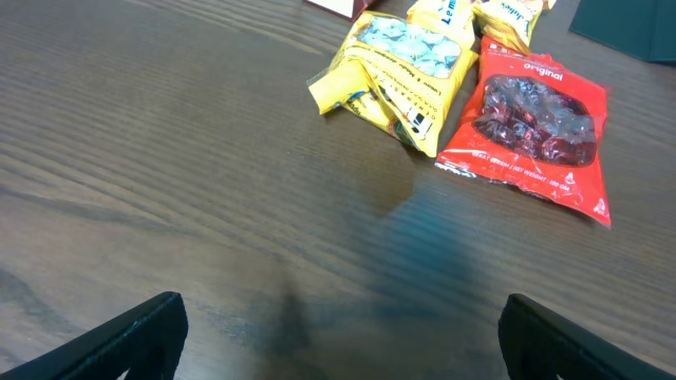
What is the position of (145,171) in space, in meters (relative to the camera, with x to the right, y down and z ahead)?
(-0.123, -0.012, 0.215)

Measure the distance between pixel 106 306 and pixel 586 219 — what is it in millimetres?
297

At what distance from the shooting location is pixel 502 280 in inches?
8.00

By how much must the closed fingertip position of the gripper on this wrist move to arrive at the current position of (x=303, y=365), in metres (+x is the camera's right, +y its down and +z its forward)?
(-0.017, 0.053, 0.073)

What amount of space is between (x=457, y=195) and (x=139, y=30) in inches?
11.28

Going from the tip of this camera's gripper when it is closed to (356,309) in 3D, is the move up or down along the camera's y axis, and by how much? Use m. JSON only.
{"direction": "down", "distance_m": 0.031}

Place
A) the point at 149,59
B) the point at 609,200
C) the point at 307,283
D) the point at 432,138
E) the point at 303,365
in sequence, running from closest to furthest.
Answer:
the point at 303,365
the point at 307,283
the point at 432,138
the point at 609,200
the point at 149,59

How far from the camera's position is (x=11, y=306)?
168mm

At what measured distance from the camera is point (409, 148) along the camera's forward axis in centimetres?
24.8

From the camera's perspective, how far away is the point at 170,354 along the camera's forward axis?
0.289 ft

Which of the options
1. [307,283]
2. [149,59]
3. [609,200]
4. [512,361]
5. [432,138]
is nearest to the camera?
[512,361]

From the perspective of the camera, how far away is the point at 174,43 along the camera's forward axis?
0.913 feet

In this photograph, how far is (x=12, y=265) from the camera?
0.18m

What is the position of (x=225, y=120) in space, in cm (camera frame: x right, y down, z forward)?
(-8.2, -4.9, 24.3)

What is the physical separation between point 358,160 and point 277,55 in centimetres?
12.2

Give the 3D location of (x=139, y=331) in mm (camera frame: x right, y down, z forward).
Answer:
(-44, 31, 75)

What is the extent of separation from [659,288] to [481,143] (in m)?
0.14

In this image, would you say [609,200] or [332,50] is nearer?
[609,200]

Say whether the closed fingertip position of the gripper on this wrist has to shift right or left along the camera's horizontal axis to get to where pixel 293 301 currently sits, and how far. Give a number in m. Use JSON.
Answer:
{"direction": "left", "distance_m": 0.025}

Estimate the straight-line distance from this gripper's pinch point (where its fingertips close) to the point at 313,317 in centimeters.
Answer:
9.3

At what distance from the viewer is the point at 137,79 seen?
0.834ft

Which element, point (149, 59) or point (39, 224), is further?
point (149, 59)

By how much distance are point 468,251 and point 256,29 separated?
0.826 feet

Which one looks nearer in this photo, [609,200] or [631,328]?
[631,328]

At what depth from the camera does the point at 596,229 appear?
0.23m

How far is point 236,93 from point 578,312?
0.27 m

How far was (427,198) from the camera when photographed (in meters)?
0.23
